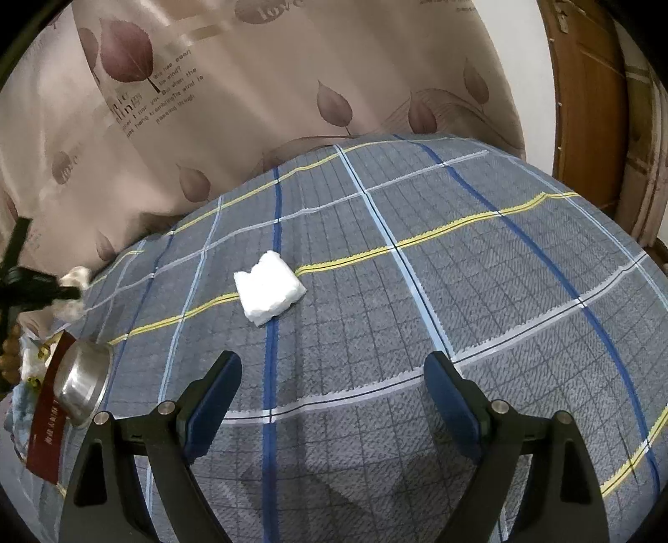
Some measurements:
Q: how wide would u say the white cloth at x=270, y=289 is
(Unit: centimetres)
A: 4.4 cm.
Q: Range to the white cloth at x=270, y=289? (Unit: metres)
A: 0.181 m.
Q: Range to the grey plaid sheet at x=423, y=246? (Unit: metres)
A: 0.189 m.
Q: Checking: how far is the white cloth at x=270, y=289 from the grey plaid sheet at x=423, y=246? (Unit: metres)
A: 0.119 m.
